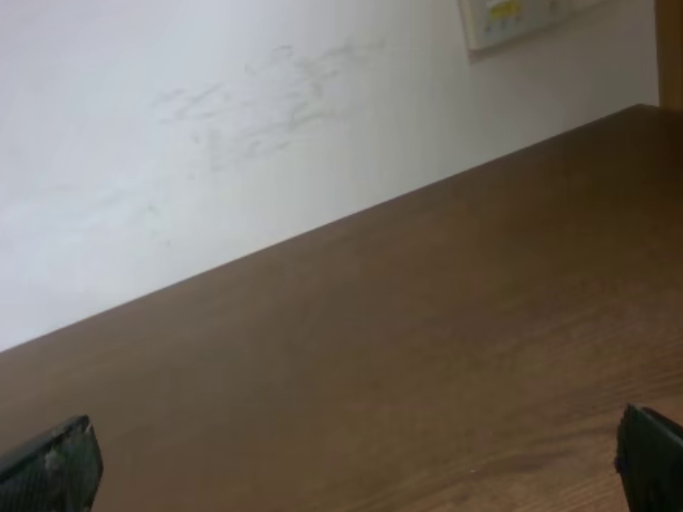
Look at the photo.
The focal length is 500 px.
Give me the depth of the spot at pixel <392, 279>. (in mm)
479mm
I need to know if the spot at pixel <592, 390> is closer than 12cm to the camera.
No
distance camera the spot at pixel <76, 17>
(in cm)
49.0cm
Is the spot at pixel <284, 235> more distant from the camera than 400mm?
Yes
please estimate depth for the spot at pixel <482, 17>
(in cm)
57.4cm
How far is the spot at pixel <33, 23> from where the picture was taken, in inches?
19.0in
